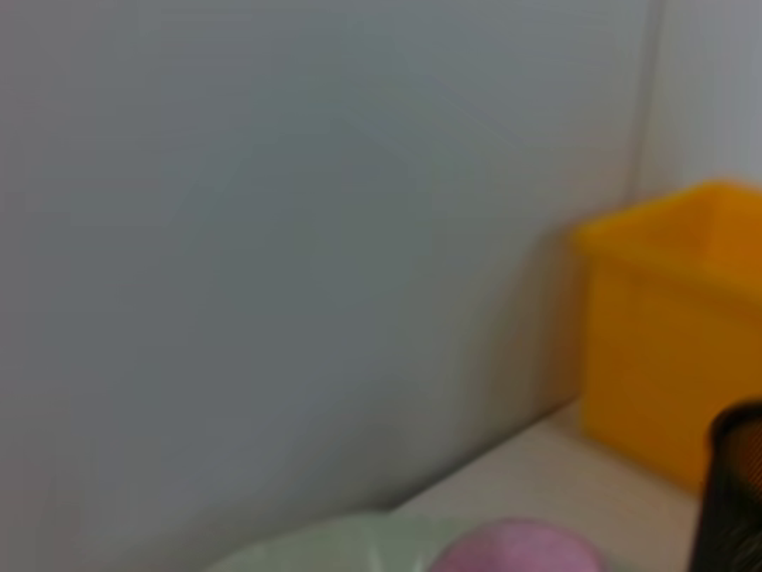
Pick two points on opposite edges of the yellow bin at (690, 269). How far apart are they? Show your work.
True size ≈ 14.9 cm
Opposite edges: (685, 191), (685, 485)
Size in pixels = 485 - 191 = 294 px
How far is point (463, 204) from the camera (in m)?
0.370
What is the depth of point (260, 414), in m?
0.333
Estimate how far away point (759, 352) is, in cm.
36.8
